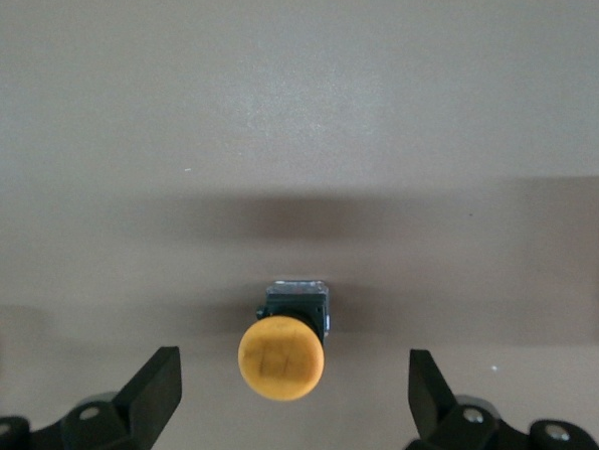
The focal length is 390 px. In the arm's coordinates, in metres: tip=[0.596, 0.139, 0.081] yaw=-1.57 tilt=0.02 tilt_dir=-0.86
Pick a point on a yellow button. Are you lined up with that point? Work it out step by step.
Yellow button: at (279, 349)
Going straight down, the gripper lands at: (299, 351)
Offset right in the image: about -0.008 m
Offset up in the image: about 0.000 m
Image right, in the arm's axes = (cos(yaw), sin(yaw)) = (cos(-1.57), sin(-1.57)) = (0.001, -1.000)
Image up, in the arm's axes = (-sin(yaw), cos(yaw)) = (1.000, 0.001)
Move = offset right * image right + offset up * image up = -0.008 * (0.001, -1.000) + 0.000 * (1.000, 0.001) = (0.000, 0.008) m
Goal = tip + move = (0.596, 0.139) + (0.000, 0.008) = (0.596, 0.147) m
Length of the move = sqrt(0.000^2 + 0.008^2) = 0.008 m
Lined up (within 0.02 m)? 0.008 < 0.02, so yes
